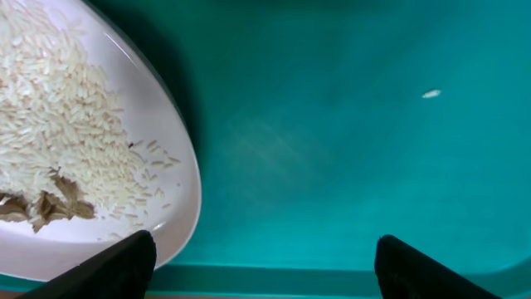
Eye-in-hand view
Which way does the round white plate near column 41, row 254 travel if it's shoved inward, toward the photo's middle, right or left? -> Right
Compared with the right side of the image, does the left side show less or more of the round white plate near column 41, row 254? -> More
